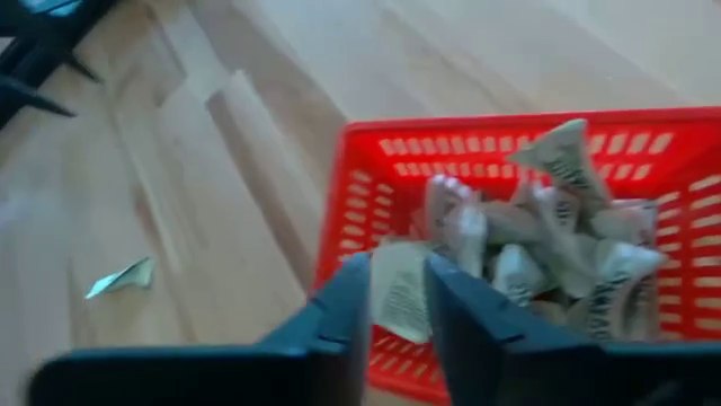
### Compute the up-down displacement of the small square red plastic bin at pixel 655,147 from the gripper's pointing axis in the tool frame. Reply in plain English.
Aligning the fingers with the small square red plastic bin, as seen in the wrist camera, takes a vertical move of 2.7cm up.

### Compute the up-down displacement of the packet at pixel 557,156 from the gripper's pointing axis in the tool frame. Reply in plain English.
Aligning the fingers with the packet at pixel 557,156, as seen in the wrist camera, takes a vertical move of 2.2cm up.

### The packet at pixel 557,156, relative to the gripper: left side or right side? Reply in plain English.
To bring the tool in line with the packet at pixel 557,156, nudge it right.

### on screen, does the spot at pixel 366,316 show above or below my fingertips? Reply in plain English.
In the 2D image, the spot at pixel 366,316 is below the fingertips.

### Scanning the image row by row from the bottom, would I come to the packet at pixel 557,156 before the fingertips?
No.

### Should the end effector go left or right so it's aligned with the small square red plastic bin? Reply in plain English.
Relative to my fingers, the small square red plastic bin is on my right.

